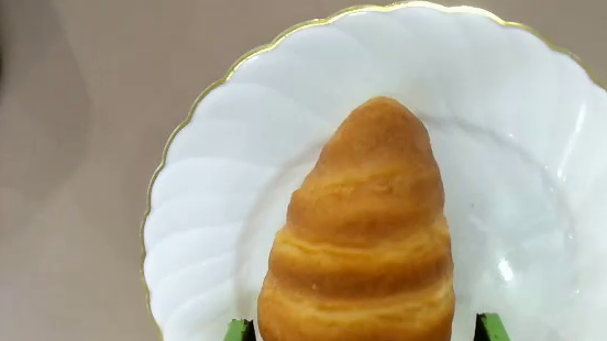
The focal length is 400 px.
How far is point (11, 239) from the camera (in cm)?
17.1
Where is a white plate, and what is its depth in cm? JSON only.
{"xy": [566, 166], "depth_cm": 13.0}
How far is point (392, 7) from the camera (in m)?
0.114
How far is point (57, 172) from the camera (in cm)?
15.5
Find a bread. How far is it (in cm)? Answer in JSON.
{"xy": [357, 265], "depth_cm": 11.4}
